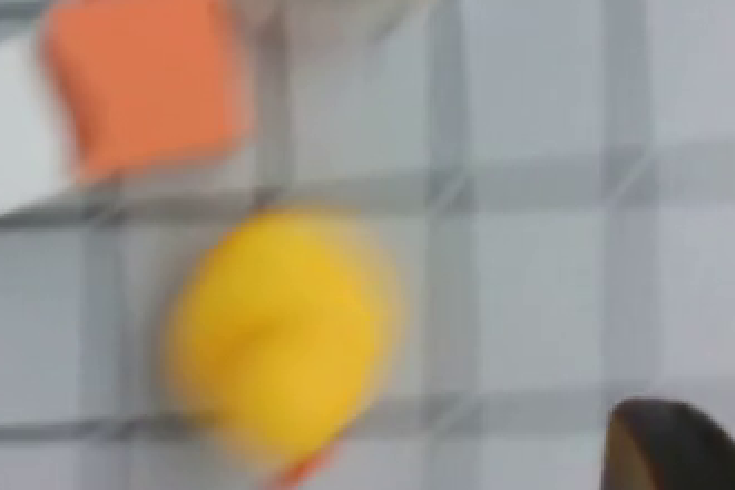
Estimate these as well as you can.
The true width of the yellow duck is 4.7 cm.
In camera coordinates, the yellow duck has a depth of 28.3 cm.
